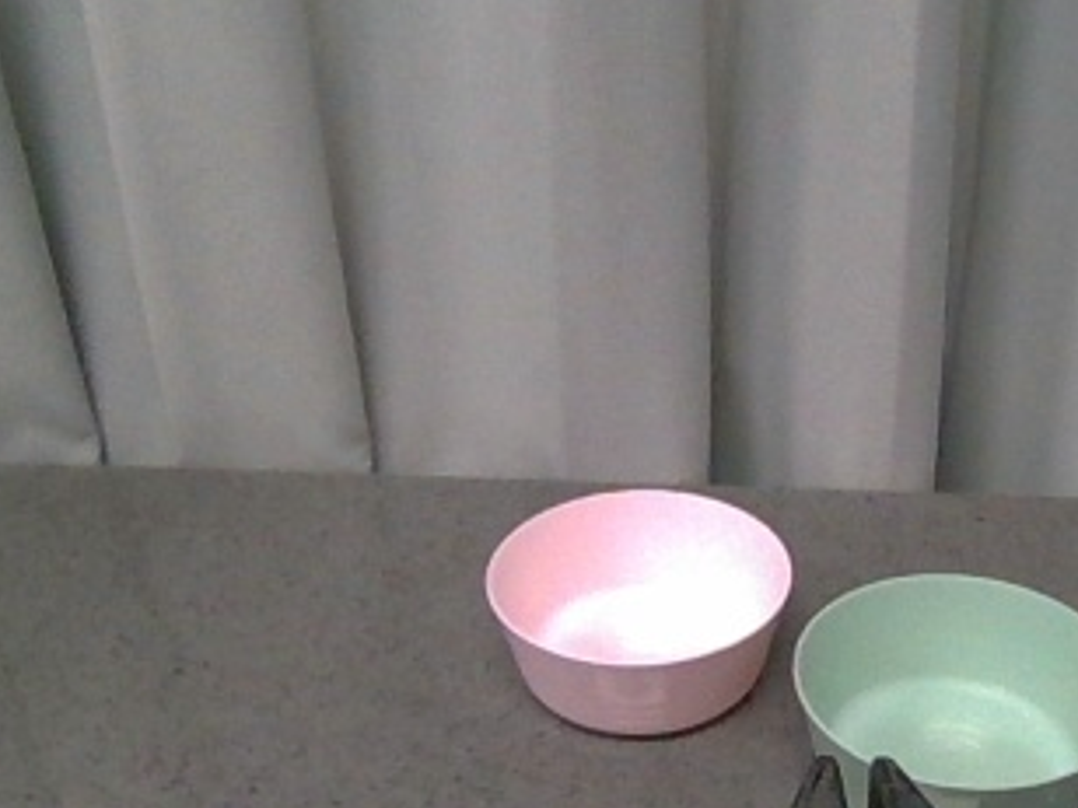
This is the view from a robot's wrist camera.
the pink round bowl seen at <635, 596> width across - 11.3 cm.
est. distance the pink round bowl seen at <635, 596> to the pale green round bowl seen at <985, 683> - 15.4 cm.
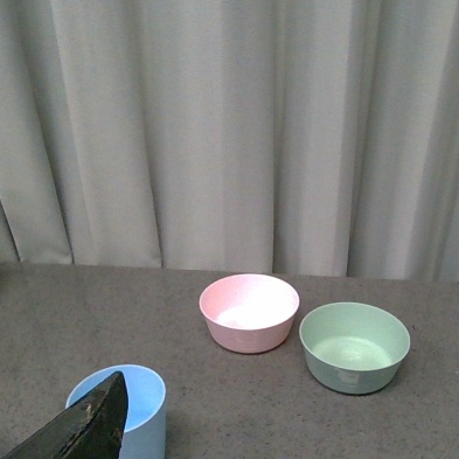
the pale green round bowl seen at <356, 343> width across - 11.4 cm.
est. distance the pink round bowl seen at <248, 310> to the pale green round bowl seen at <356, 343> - 14.9 cm.
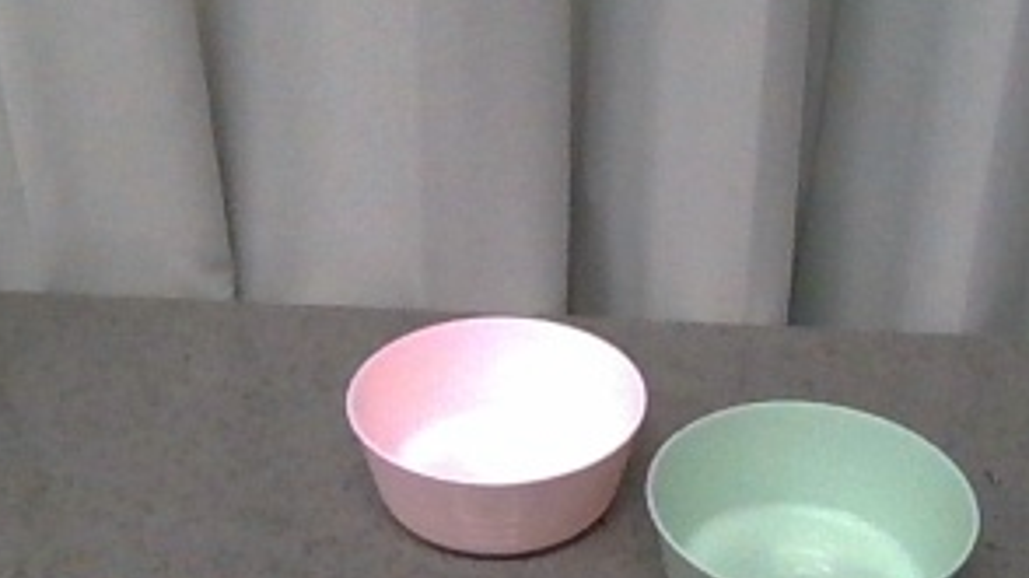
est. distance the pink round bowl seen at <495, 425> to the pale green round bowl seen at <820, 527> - 14.9 cm.
